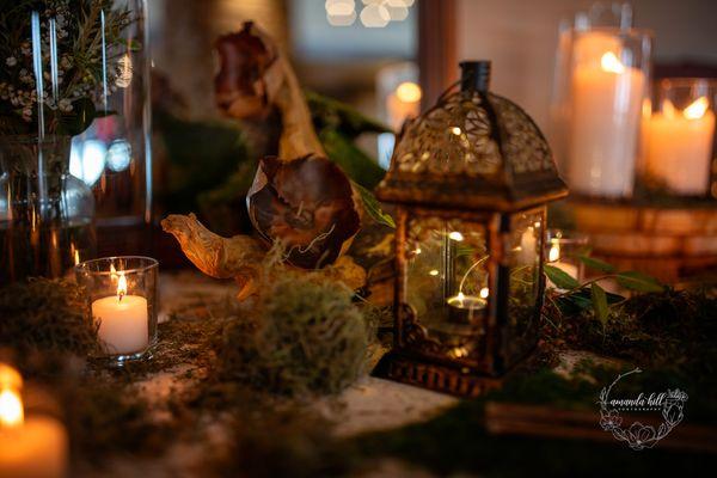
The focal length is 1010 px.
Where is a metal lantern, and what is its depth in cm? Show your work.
Pixel: (469, 238)
Edge pixels: (454, 393), (483, 61)
Apparent size = sqrt((483 - 454)^2 + (393 - 61)^2) = 333 px
Physical size ≈ 22.3 cm
Depth = focal length * physical size / apparent size = 1010 * 22.3 / 333 = 67.6 cm
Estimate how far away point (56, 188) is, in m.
0.749
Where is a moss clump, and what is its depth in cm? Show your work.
Pixel: (298, 339)
Edge pixels: (218, 360), (367, 322)
Apparent size = sqrt((367 - 218)^2 + (360 - 322)^2) = 154 px
Physical size ≈ 10.2 cm
Depth = focal length * physical size / apparent size = 1010 * 10.2 / 154 = 66.9 cm
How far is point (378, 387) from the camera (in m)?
0.684
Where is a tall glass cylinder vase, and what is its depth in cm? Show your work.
Pixel: (602, 108)
Edge pixels: (598, 196), (606, 26)
Apparent size = sqrt((606 - 598)^2 + (196 - 26)^2) = 170 px
Physical size ≈ 18.0 cm
Depth = focal length * physical size / apparent size = 1010 * 18.0 / 170 = 106.9 cm
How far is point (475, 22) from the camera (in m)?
1.237
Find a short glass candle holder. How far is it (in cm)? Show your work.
Pixel: (122, 305)
Edge pixels: (114, 257), (132, 360)
Apparent size = sqrt((132 - 114)^2 + (360 - 257)^2) = 105 px
Physical size ≈ 7.4 cm
Depth = focal length * physical size / apparent size = 1010 * 7.4 / 105 = 71.2 cm
